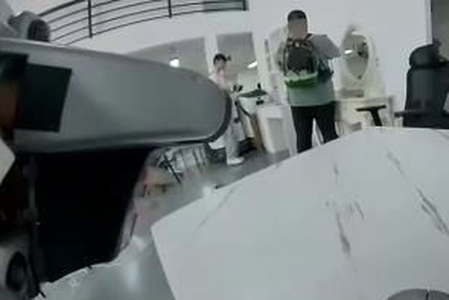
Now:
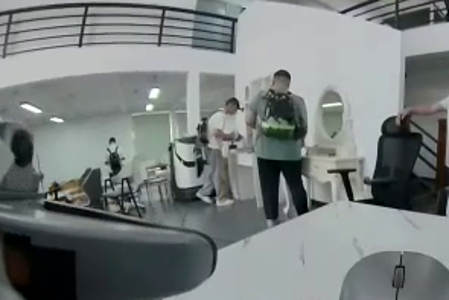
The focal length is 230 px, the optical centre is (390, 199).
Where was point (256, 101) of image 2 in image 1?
[277, 52]
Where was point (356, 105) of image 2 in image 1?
[381, 44]
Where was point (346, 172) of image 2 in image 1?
[375, 109]
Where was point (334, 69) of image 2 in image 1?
[354, 8]
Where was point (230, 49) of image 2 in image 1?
[243, 7]
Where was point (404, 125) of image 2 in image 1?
[433, 55]
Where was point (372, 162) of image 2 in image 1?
[401, 97]
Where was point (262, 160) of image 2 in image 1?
[293, 108]
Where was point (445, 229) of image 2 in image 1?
out of view
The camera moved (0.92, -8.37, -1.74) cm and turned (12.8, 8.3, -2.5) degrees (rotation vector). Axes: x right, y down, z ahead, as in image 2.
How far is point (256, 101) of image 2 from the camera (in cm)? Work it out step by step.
In image 1: (277, 52)
Lens distortion: too large to triangulate
Estimated depth ≈ 186.2 cm
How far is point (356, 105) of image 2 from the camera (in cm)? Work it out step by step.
In image 1: (381, 44)
Lens distortion: too large to triangulate
Estimated depth ≈ 228.5 cm
